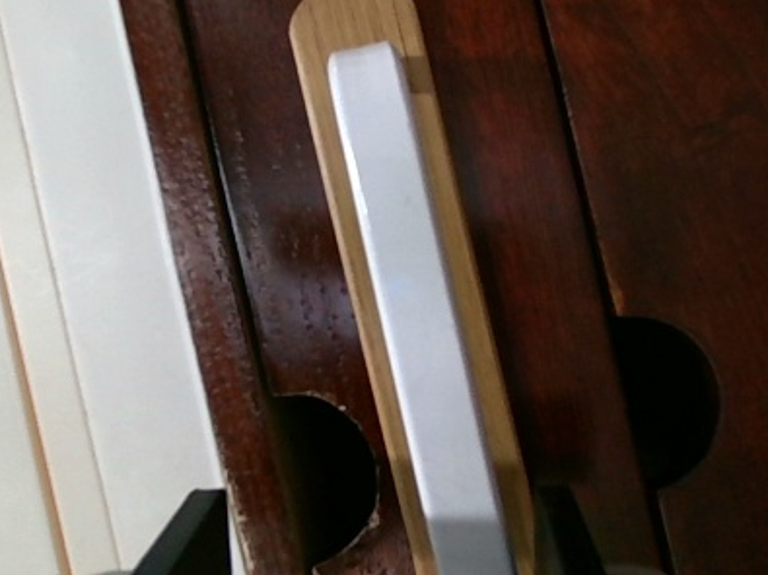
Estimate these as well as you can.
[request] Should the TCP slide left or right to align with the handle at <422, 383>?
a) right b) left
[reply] a) right
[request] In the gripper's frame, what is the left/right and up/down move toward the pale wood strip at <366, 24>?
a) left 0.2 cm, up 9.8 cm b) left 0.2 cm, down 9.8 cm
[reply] a) left 0.2 cm, up 9.8 cm
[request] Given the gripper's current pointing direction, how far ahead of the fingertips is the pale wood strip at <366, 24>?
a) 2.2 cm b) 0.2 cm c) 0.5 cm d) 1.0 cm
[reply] a) 2.2 cm
